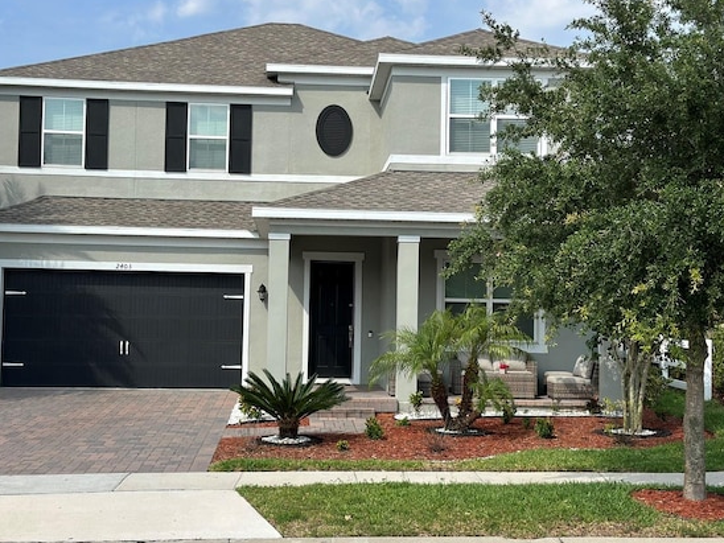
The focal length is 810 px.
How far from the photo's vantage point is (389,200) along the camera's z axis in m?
14.7

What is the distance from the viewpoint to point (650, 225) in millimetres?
6886

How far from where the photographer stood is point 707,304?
23.9ft

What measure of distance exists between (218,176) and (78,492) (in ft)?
36.7

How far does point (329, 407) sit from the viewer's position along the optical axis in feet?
38.7

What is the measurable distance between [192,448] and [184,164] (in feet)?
30.8

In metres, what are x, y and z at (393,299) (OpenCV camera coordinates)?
(0.61, 0.55, 16.04)

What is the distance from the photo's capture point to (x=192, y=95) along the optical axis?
18.9m

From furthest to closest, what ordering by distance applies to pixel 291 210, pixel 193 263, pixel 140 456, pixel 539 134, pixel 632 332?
pixel 193 263 > pixel 291 210 > pixel 140 456 > pixel 539 134 > pixel 632 332

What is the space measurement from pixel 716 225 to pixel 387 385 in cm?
953

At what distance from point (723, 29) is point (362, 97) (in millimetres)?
12313

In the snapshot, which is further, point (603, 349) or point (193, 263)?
point (193, 263)

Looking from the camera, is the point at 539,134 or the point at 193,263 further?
the point at 193,263

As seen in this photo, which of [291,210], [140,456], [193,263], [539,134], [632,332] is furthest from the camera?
[193,263]

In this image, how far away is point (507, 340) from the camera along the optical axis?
12.7 metres

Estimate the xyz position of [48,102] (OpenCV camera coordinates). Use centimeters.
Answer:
(-719, -388, 1874)

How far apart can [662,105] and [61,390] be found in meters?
13.7

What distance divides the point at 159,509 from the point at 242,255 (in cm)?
968

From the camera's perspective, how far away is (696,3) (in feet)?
25.2

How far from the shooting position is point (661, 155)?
7.76 metres

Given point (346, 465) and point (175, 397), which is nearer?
point (346, 465)

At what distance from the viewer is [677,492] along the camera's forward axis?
28.2 ft

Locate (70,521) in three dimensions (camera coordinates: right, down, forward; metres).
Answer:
(-2.75, 2.36, 7.69)
